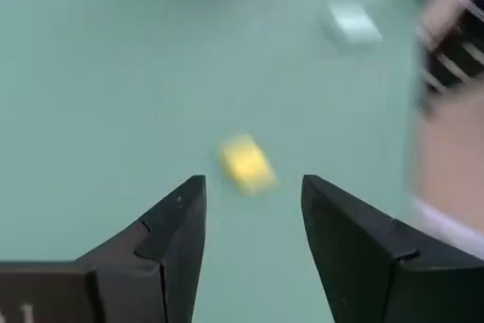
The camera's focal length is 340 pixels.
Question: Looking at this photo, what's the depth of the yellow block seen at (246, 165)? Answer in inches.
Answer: 10.6in

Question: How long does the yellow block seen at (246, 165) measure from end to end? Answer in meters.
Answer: 0.053m

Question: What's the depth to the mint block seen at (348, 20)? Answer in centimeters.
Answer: 40.5cm

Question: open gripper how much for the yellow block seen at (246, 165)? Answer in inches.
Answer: 1.5in

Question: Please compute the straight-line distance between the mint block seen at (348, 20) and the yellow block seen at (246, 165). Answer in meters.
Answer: 0.247m

